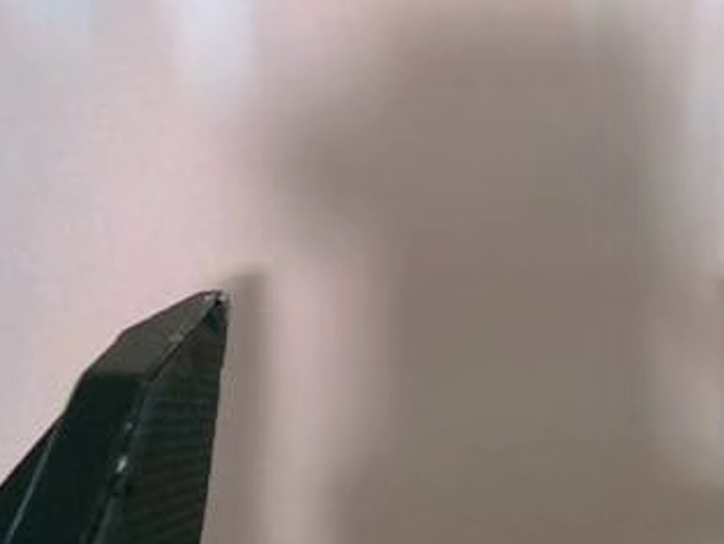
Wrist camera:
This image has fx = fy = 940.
1. Tell me the distance from the viewpoint to point column 269, row 61.
It's about 13.3 centimeters away.
2. What's the length of the vector from point column 352, row 140 to point column 257, row 371?
3.6 centimeters or so.
3. i need the depth for point column 641, row 218
Looks like 13.3 centimeters.
4. depth of point column 352, row 140
Close to 13.4 centimeters.
5. From where this photo was taken, how far away is point column 336, row 228?
Maybe 13.5 centimeters.
6. Please determine how far apart point column 396, row 204 and point column 336, row 228 are.
~0.9 centimeters
